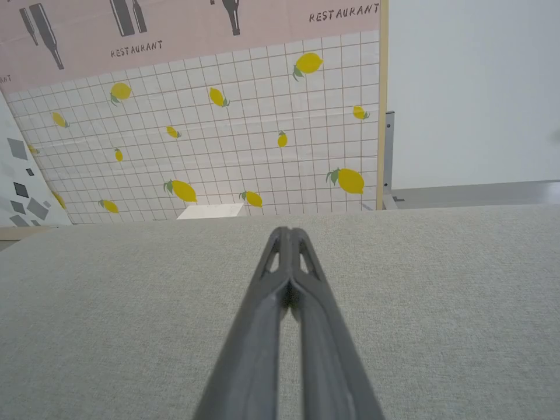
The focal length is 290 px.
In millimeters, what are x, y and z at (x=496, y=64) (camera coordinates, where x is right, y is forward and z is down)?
(659, 847, -443)

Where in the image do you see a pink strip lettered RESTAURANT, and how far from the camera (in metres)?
[168,35], 0.805 metres

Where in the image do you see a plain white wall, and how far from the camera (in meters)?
(513, 87), 0.869 meters

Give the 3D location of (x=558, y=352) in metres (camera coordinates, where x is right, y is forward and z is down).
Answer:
(0.205, 0.202, 0.105)

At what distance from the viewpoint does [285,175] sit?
0.952 m

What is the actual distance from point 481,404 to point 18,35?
1365mm

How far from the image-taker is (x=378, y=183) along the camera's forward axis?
0.905 meters

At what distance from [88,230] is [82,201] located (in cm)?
78.7

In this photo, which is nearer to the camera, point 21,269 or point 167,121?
point 21,269

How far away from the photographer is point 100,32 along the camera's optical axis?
0.828 m

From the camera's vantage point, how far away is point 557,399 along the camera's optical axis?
0.578ft

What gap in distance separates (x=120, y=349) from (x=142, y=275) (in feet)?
0.373

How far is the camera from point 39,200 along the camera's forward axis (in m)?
1.199

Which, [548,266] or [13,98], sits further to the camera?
[13,98]

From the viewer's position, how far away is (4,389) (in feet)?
0.782

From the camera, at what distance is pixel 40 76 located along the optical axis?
3.032ft

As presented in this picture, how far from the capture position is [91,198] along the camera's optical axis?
1.145 metres

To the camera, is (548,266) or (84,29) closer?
(548,266)

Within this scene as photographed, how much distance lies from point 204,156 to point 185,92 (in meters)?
0.205
